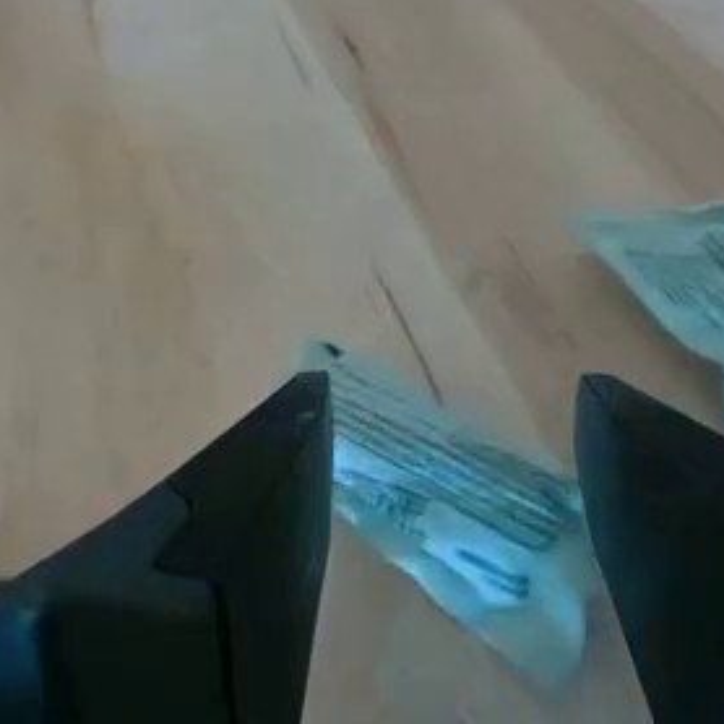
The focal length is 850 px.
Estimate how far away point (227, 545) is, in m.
0.063
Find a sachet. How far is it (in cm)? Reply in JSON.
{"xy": [446, 511], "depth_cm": 11.3}
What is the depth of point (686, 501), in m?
0.075
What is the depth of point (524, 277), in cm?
14.6
